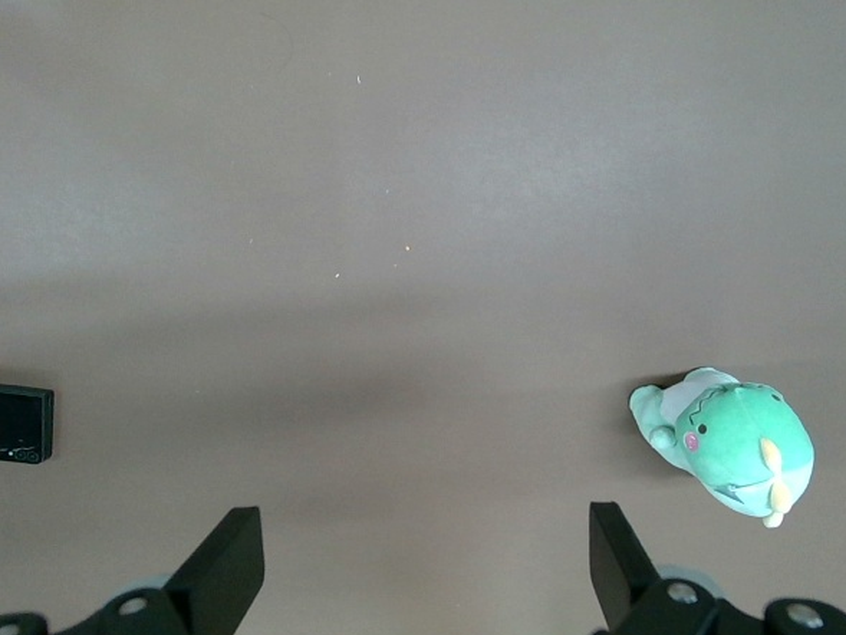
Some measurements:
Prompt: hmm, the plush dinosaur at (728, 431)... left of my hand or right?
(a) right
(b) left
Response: a

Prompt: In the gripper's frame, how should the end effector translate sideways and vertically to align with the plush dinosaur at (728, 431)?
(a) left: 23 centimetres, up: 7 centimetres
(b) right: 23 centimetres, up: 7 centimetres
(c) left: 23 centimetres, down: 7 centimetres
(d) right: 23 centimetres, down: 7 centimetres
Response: d

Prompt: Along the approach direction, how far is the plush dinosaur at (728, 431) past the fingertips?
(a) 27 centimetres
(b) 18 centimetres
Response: a

